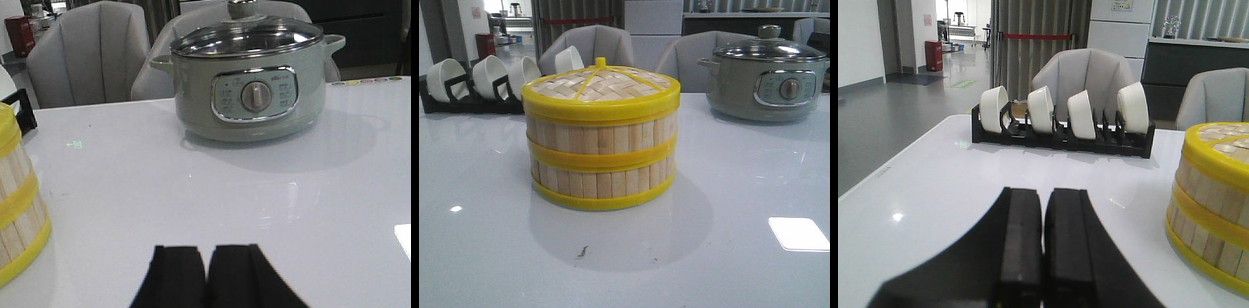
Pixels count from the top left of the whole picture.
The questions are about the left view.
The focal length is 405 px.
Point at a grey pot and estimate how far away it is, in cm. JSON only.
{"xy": [249, 81], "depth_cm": 54.2}
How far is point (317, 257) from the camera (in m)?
0.374
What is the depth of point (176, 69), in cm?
61.1
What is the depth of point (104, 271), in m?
0.392
